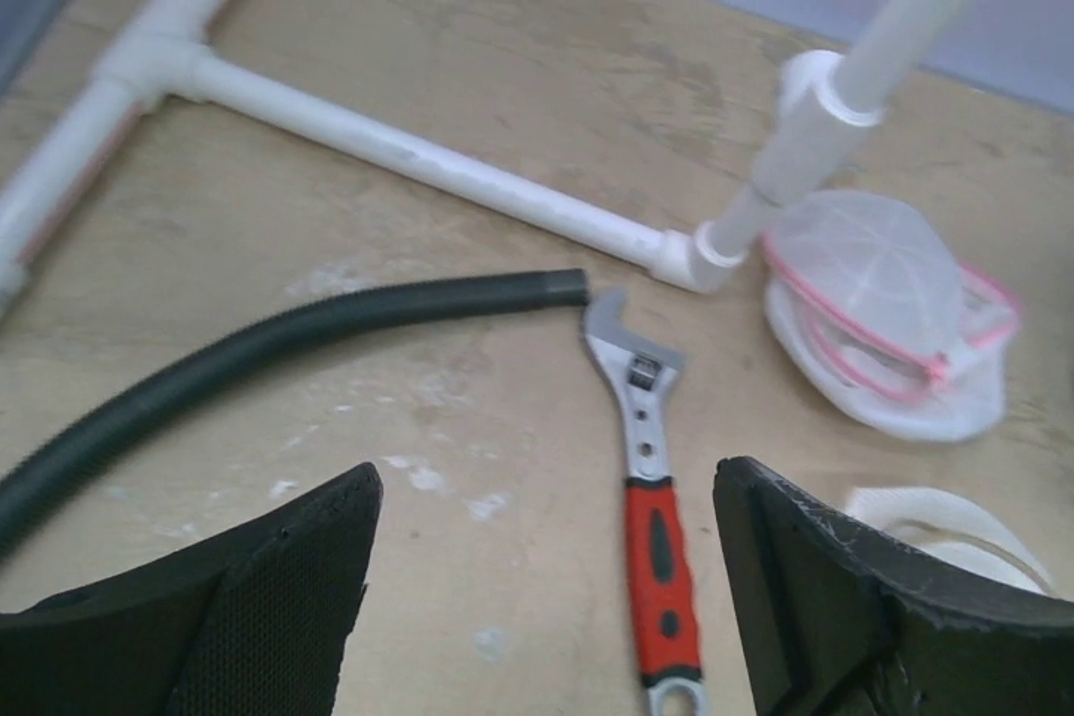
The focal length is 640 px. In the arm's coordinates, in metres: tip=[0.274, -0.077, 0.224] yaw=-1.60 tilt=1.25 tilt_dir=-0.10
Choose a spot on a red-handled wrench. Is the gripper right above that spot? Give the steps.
Red-handled wrench: at (640, 366)
Spot straight below the gripper: (485, 569)
Offset right in the picture ≈ 0.085 m
Offset up in the picture ≈ 0.119 m
Picture right, in the arm's axes = (cos(yaw), sin(yaw)) = (cos(-1.60), sin(-1.60)) = (-0.029, -1.000)
Picture up, in the arm's axes = (-sin(yaw), cos(yaw)) = (1.000, -0.029)
Move = offset right × picture right + offset up × picture up = 0.085 × (-0.029, -1.000) + 0.119 × (1.000, -0.029) = (0.117, -0.088) m
Target = tip + move = (0.274, -0.077) + (0.117, -0.088) = (0.391, -0.165) m
Length of the move = √(0.117² + (-0.088)²) = 0.146 m
Lined up (within 0.02 m)? 0.146 ≥ 0.02, so no
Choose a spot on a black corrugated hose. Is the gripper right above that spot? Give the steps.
Black corrugated hose: at (69, 461)
Spot straight below the gripper: (485, 569)
Offset right in the picture ≈ -0.195 m
Offset up in the picture ≈ 0.040 m
Picture right, in the arm's axes = (cos(yaw), sin(yaw)) = (cos(-1.60), sin(-1.60)) = (-0.029, -1.000)
Picture up, in the arm's axes = (-sin(yaw), cos(yaw)) = (1.000, -0.029)
Move = offset right × picture right + offset up × picture up = -0.195 × (-0.029, -1.000) + 0.040 × (1.000, -0.029) = (0.046, 0.194) m
Target = tip + move = (0.274, -0.077) + (0.046, 0.194) = (0.320, 0.117) m
Length of the move = √(0.046² + 0.194²) = 0.199 m
Lined up (within 0.02 m)? 0.199 ≥ 0.02, so no
